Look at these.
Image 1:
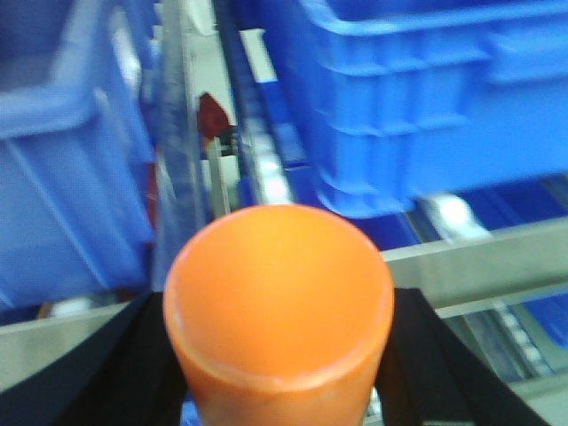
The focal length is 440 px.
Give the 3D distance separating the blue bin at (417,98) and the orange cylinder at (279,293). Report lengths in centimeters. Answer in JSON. {"value_cm": 25.9}
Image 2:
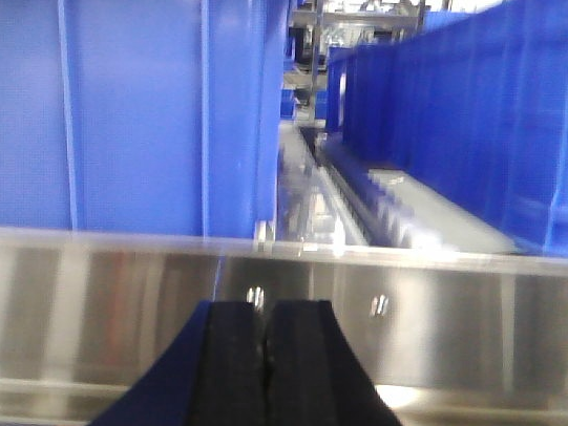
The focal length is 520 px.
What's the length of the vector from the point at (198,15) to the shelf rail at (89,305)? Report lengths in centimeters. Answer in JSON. {"value_cm": 14.2}
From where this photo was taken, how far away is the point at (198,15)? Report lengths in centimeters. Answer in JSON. {"value_cm": 23.4}
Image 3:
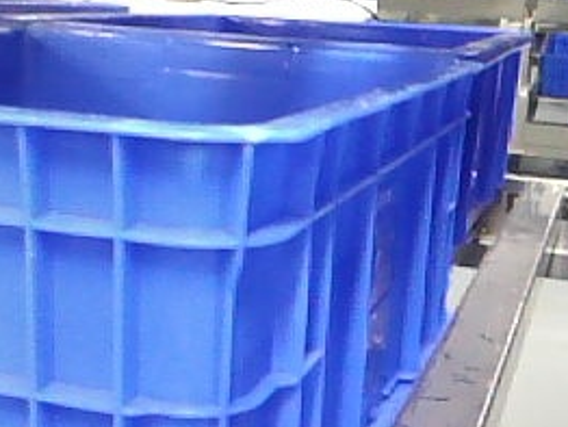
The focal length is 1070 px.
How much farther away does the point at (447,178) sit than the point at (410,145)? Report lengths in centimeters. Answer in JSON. {"value_cm": 9.9}
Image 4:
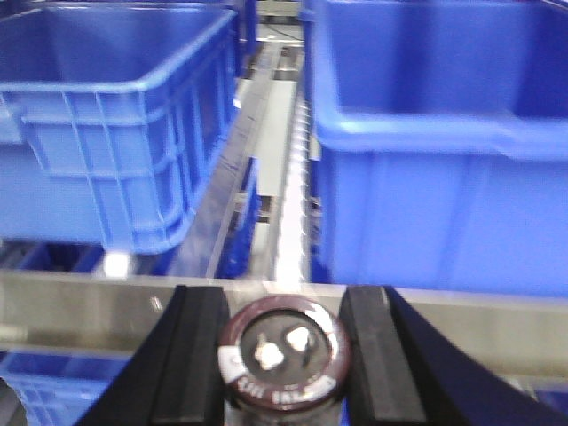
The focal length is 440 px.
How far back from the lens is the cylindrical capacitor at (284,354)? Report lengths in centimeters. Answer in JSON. {"value_cm": 8.7}
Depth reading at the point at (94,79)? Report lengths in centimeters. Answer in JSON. {"value_cm": 75.9}
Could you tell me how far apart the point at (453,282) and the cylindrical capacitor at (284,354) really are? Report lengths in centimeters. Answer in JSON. {"value_cm": 30.8}
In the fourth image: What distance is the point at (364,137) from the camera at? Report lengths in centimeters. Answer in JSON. {"value_cm": 28.5}
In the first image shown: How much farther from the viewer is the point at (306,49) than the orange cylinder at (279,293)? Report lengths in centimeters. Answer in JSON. {"value_cm": 26.3}
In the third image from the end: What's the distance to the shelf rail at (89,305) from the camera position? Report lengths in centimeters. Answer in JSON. {"value_cm": 23.4}
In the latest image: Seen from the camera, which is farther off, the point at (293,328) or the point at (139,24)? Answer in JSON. {"value": "point at (139,24)"}
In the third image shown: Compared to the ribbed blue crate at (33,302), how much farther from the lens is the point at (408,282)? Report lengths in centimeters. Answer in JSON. {"value_cm": 21.2}
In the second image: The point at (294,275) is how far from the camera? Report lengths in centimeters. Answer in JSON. {"value_cm": 26.3}
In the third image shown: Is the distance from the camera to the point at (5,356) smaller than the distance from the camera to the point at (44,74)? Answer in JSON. {"value": true}
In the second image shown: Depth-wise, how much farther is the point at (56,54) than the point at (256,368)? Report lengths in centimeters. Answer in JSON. {"value_cm": 14.7}
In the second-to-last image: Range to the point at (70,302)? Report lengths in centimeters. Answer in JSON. {"value_cm": 28.2}
